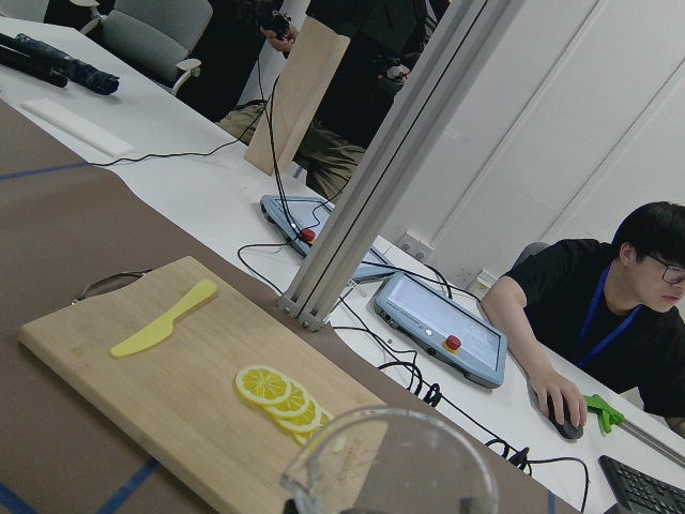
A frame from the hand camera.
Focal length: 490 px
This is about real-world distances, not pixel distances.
Based on this photo, what's the distance between the spot at pixel (649, 177) and the spot at pixel (232, 129)? Roughly is fine. Spell it out.
=> one hundred eighty-one centimetres
Report the depth value at the spot at pixel (544, 112). Roughly is fine. Spell it out.
=> two hundred twenty-three centimetres
Please tell me whether the spot at pixel (649, 177) or the spot at pixel (279, 323) is farther from the camera.
=> the spot at pixel (649, 177)
How far from the camera would you say the spot at pixel (232, 129) is? Roughly is fine. Spell it out.
=> one hundred forty-nine centimetres
Of the spot at pixel (669, 374) and the spot at pixel (468, 207), which lies nearer to the camera?
=> the spot at pixel (669, 374)
The spot at pixel (627, 250): less than 80 centimetres from camera? (Y/N)
=> N
